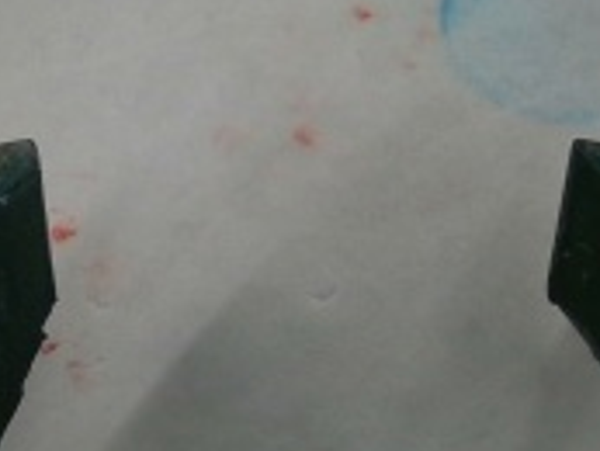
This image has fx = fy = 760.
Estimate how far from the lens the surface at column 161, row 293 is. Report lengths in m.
Roughly 0.123 metres.
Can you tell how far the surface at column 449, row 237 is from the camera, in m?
The surface at column 449, row 237 sits about 0.120 metres away.
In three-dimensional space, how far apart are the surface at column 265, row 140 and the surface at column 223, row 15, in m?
Approximately 0.032 metres.
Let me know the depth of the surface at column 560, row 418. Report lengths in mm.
Roughly 106 millimetres.
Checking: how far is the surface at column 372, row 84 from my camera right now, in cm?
It's about 13.6 centimetres away.
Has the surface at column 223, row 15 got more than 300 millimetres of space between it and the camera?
No.
